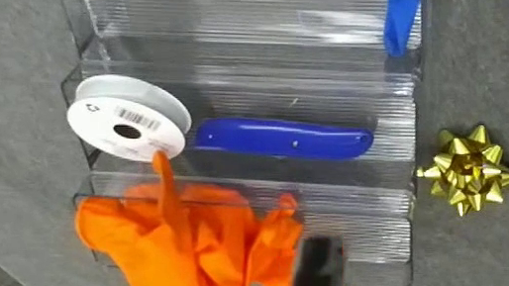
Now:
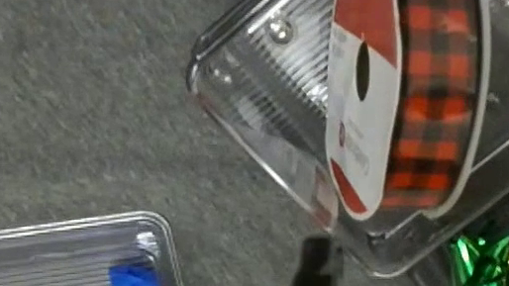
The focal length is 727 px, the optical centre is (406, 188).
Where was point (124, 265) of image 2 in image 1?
out of view
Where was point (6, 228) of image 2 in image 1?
out of view
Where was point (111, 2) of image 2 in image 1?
out of view
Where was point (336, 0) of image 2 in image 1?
out of view
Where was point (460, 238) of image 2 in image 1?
out of view
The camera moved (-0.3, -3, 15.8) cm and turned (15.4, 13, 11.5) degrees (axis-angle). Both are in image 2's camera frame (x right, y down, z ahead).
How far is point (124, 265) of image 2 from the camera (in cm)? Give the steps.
Same point in image 1: out of view, so can't triangulate
Depth ≈ 33.4 cm
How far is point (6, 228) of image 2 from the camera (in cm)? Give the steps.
Same point in image 1: out of view, so can't triangulate
Depth ≈ 32.3 cm
